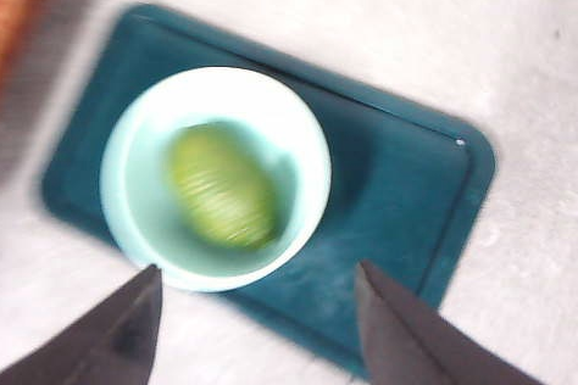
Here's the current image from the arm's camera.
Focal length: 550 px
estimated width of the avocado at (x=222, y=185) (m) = 0.053
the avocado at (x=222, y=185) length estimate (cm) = 7.5
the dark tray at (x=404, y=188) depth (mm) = 329
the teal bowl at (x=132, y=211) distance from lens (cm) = 30.9
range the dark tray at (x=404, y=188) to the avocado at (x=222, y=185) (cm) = 11.2
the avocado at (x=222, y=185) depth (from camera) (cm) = 29.8
